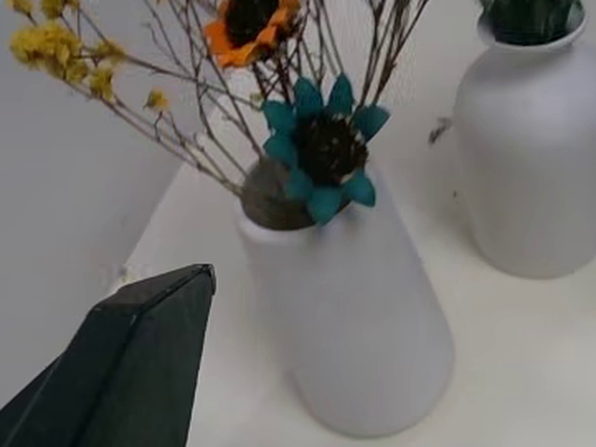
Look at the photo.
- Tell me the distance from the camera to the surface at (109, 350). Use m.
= 0.072
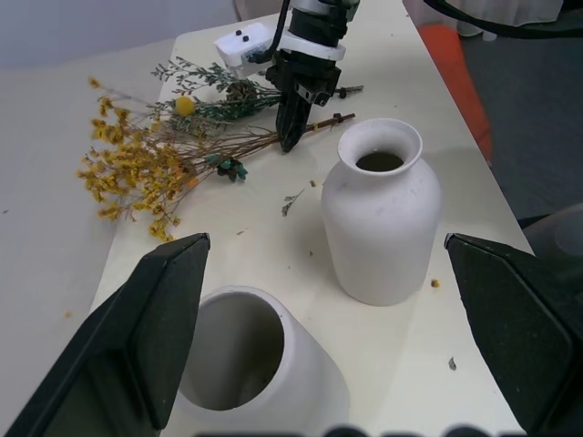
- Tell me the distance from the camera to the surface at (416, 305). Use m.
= 0.280
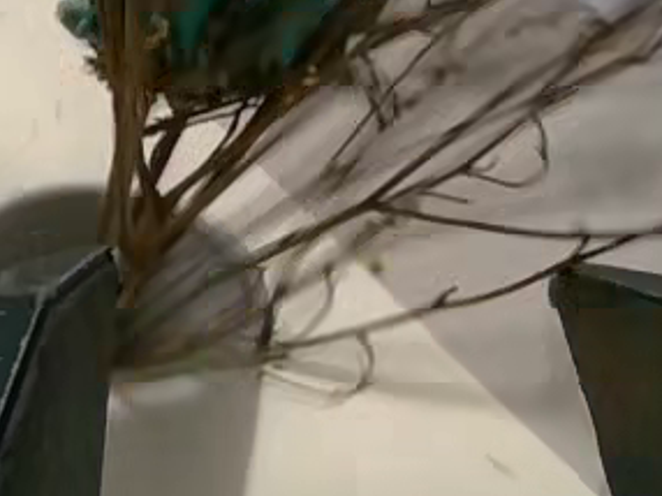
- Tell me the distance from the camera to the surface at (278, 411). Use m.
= 0.335
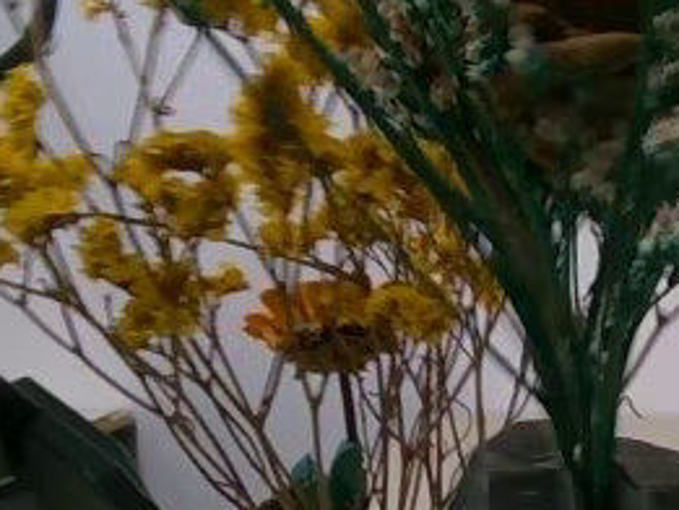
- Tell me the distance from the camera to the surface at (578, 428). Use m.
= 0.084
